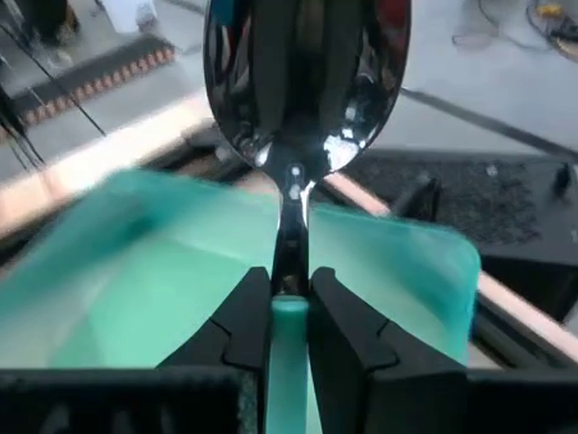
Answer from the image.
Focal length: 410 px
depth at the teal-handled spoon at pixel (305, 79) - 11.5cm
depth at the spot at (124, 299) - 29.5cm
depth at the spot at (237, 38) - 11.3cm
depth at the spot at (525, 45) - 217.3cm
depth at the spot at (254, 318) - 7.6cm
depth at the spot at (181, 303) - 28.8cm
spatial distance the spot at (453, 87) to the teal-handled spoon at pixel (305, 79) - 210.7cm
